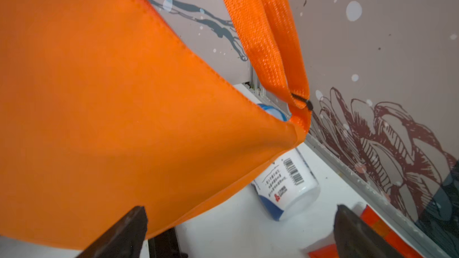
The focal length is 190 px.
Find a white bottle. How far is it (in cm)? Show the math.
Position in the image: (289, 188)
Edge pixels: (262, 202), (310, 170)
Span in the image = √((310 − 262)² + (202 − 170)²) = 58 px
Physical span ≈ 6.3 cm
Distance from the camera = focal length × physical span ÷ span in the image = 190 × 6.3 ÷ 58 = 20.6 cm
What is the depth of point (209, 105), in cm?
12.5
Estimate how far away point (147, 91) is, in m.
0.111
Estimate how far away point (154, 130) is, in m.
0.119
